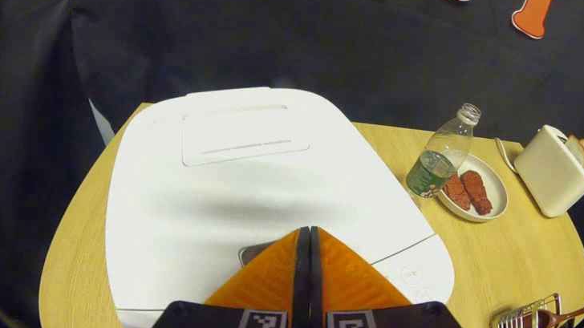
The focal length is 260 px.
I'm trying to tell which is farther from the camera, the rice cooker located at x=243, y=192 or point x=486, y=239. Tell me briefly. It would be point x=486, y=239.
Please give distance of the rice cooker located at x=243, y=192 from point x=388, y=178. Tell me briefly. I get 119 mm.
I want the one farther from the camera, point x=314, y=247 or point x=203, y=99. Tell me briefly. That would be point x=203, y=99.
Could you estimate how far point x=448, y=228 is from the camera? Tell me briefly. Roughly 384 mm.
From this vantage point, how far off is point x=314, y=202? Tell me briefly. Approximately 188 mm.
